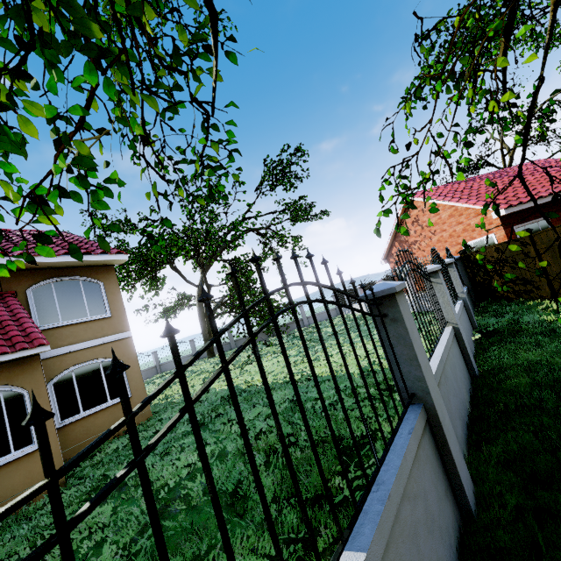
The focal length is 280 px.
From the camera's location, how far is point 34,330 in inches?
281

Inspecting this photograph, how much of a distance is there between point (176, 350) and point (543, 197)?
17054mm

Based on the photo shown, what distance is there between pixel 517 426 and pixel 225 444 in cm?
519

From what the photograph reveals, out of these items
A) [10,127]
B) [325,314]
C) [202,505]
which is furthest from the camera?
[325,314]

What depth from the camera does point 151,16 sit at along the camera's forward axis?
132cm

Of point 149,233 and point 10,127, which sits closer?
point 10,127

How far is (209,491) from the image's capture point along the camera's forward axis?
108 cm

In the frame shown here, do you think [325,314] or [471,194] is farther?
[325,314]

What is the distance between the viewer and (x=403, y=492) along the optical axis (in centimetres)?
215

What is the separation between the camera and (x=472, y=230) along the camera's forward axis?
46.9 feet

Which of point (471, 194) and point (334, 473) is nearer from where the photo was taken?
point (334, 473)

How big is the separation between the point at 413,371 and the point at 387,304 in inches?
30.5

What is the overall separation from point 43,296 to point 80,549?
25.6ft

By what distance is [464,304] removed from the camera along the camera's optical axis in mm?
9000

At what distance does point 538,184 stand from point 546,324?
34.8 feet

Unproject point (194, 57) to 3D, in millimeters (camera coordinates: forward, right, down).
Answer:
(2457, -756, -1954)

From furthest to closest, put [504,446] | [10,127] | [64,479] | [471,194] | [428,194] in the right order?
[428,194]
[471,194]
[64,479]
[504,446]
[10,127]

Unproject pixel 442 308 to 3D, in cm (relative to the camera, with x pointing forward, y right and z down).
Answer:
(613, 354, 60)

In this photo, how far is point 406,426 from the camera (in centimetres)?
272

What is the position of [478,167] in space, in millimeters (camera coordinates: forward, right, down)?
(27812, 19599, -11168)

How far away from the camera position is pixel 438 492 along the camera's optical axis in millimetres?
2684

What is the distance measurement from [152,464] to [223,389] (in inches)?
200

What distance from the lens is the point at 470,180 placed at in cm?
1811
